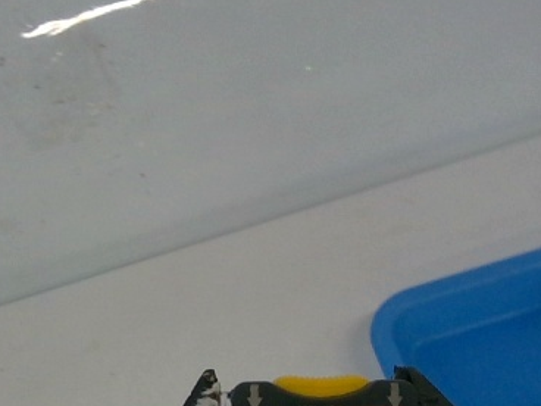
**Question:** Could you estimate how far the point at [193, 137] is from the camera?
**Answer:** 49.9 cm

**Question:** Could you estimate how far the point at [168, 9] is from the camera?
**Answer:** 45.9 cm

**Question:** Let me know the depth of the point at [156, 34].
**Answer:** 46.4 cm

